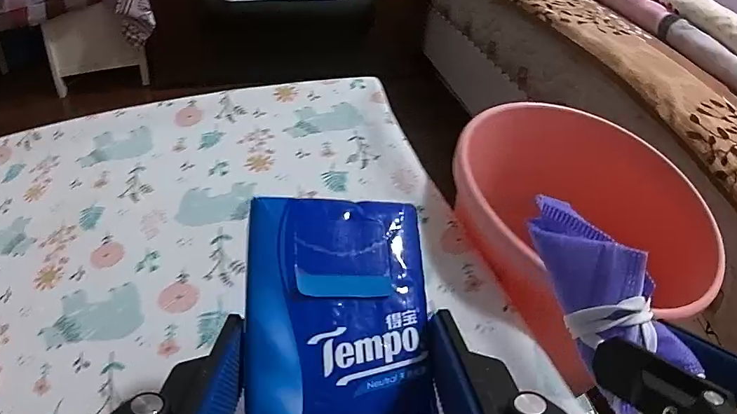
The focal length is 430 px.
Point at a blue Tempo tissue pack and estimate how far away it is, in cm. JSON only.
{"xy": [341, 318], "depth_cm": 11.2}
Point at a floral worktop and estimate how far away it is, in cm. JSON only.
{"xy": [57, 255], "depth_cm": 23.7}
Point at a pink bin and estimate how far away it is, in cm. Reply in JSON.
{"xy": [506, 241], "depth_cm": 21.9}
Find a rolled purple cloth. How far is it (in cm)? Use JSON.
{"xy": [590, 262], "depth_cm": 13.6}
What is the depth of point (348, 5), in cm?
119.7
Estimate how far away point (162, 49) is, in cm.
123.5
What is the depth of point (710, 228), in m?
0.239
